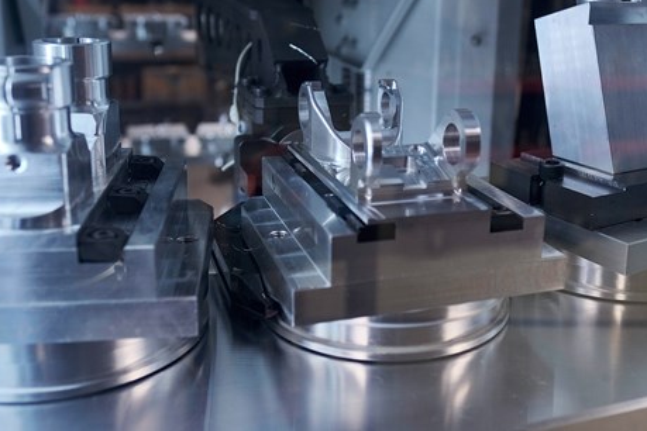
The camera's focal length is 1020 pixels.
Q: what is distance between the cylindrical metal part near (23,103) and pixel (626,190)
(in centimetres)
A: ~42.0 centimetres
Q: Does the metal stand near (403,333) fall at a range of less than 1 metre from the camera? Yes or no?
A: yes
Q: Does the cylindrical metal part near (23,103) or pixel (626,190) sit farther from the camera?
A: pixel (626,190)
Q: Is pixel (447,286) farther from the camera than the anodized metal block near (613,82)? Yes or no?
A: no
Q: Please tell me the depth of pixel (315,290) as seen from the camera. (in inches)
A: ~24.4 inches
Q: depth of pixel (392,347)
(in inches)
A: ~26.6 inches
